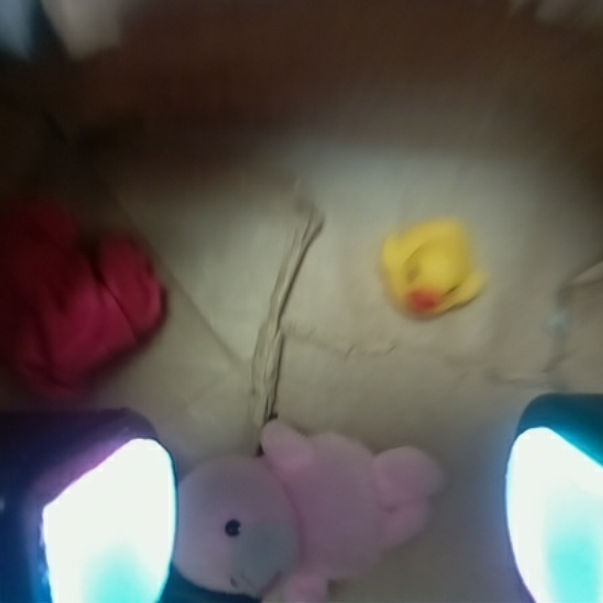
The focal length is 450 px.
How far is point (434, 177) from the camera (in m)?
0.167
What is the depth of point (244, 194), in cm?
16.5
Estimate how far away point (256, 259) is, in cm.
16.3
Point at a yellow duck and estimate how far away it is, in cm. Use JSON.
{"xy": [431, 268], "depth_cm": 14.6}
